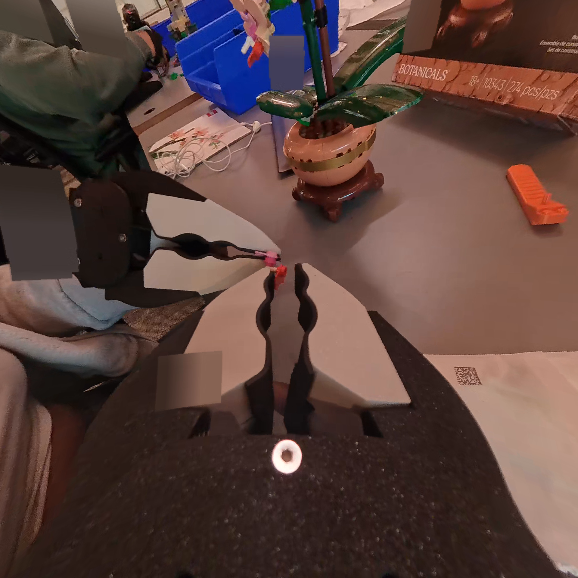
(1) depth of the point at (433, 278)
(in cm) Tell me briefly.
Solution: The point at (433, 278) appears at a camera distance of 18.3 centimetres.
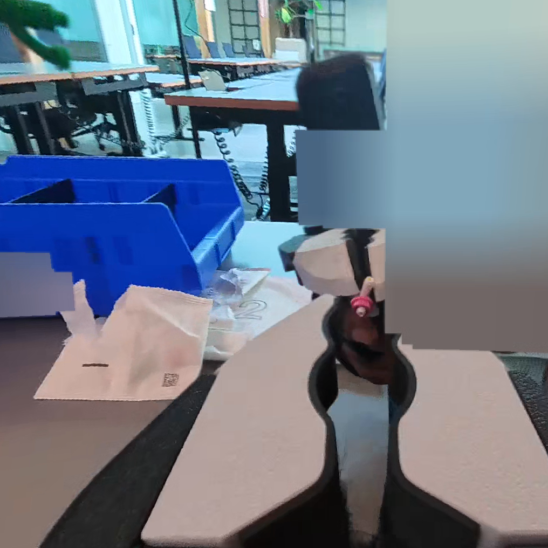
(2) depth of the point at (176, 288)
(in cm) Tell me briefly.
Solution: The point at (176, 288) appears at a camera distance of 39.9 centimetres.
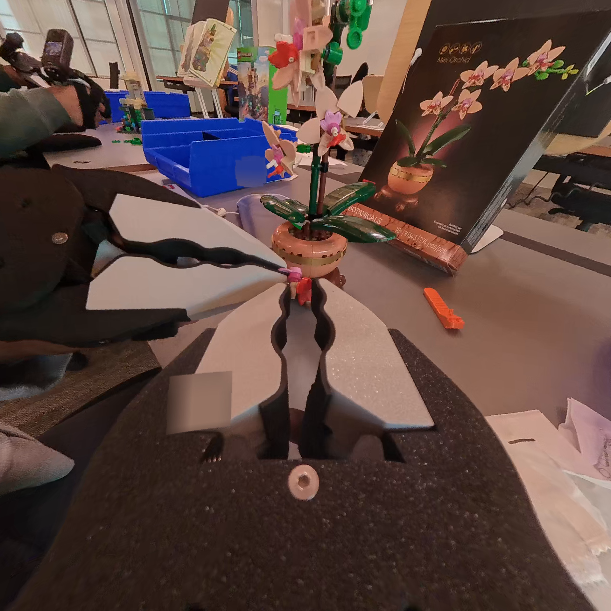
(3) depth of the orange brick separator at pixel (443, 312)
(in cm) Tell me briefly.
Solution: The orange brick separator at pixel (443, 312) appears at a camera distance of 28.8 centimetres.
